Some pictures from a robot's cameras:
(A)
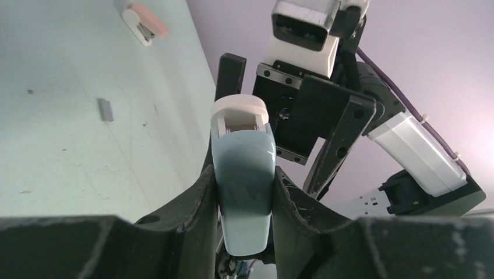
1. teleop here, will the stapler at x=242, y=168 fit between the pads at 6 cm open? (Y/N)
Y
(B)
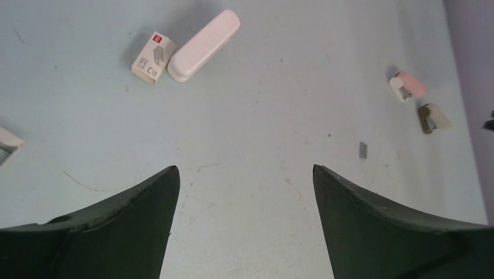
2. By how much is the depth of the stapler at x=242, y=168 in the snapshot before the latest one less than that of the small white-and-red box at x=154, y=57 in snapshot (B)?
17.1 cm
